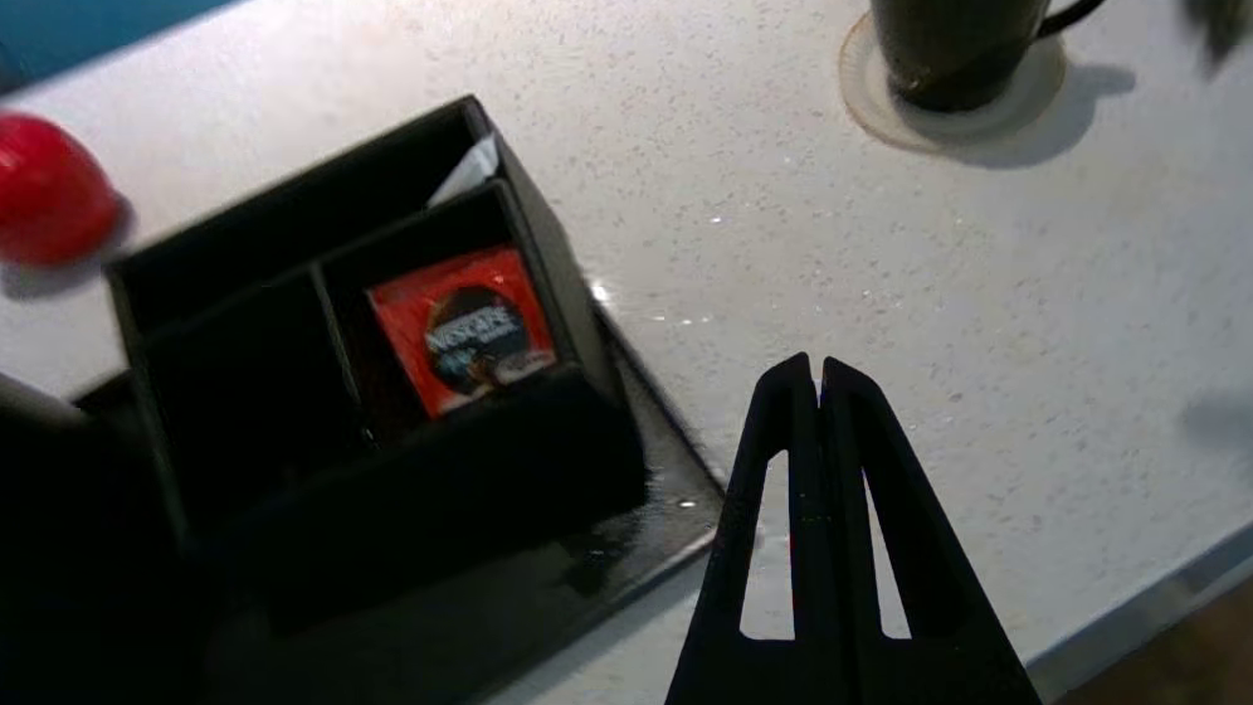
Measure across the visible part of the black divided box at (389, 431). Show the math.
True size ≈ 17.2 cm
Endpoints: (298, 175), (440, 574)
Size in the image = √((440 − 298)² + (574 − 175)²) = 424 px
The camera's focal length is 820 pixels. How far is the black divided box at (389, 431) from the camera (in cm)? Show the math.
Distance from the camera = focal length × true size / size in the image = 820 × 17.2 / 424 = 33.3 cm
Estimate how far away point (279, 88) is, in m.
0.492
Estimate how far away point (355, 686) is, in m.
0.329
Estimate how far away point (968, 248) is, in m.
0.389
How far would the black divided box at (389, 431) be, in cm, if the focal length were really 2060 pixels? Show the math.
Distance from the camera = focal length × true size / size in the image = 2060 × 17.2 / 424 = 83.6 cm
